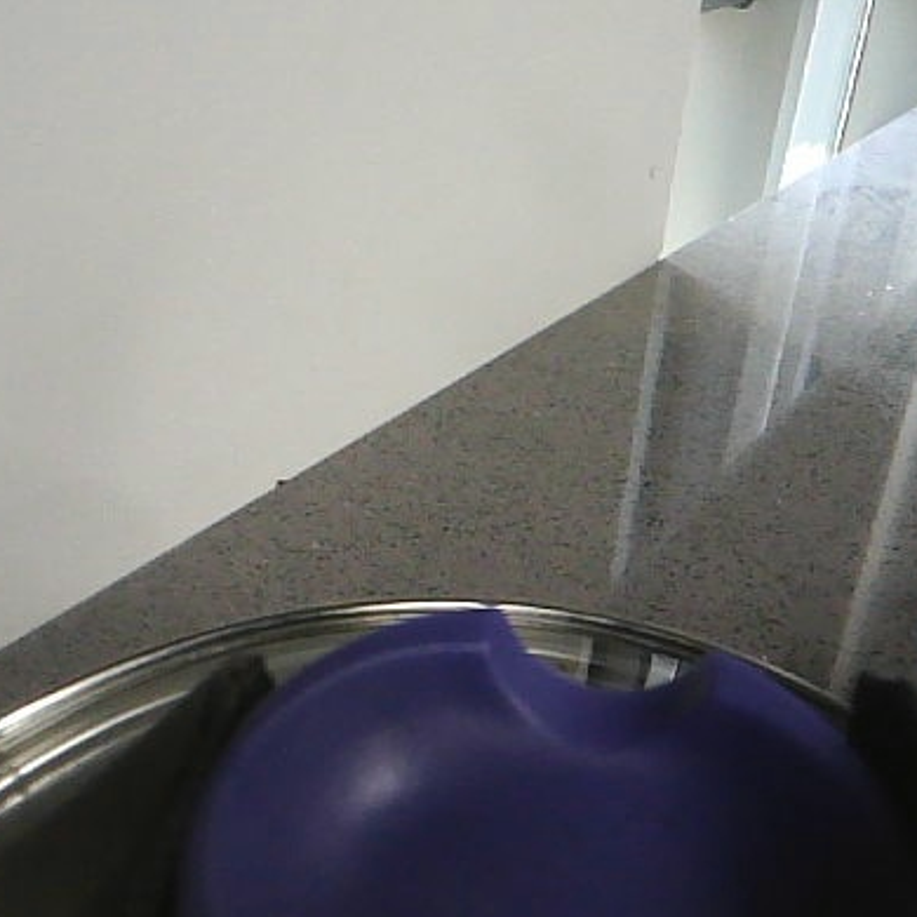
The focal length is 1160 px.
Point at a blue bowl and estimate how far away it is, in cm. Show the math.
Position in the image: (452, 835)
Opposite edges: (198, 820), (892, 820)
Apparent span = 892 - 198 = 694 px
True span ≈ 5.2 cm
Distance from the camera = focal length · true span / apparent span = 1160 · 5.2 / 694 = 8.7 cm
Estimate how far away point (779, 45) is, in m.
1.532
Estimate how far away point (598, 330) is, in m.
0.629
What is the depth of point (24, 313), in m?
0.335
